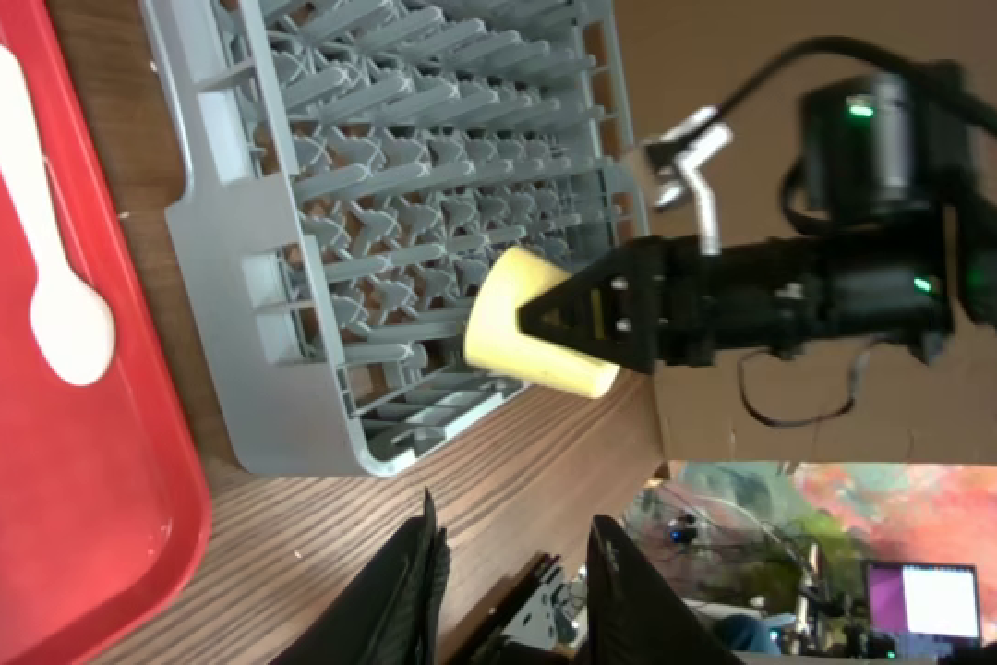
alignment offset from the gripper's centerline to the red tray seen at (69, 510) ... Left 21.1 centimetres and down 12.6 centimetres.
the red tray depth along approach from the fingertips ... 14.4 centimetres.
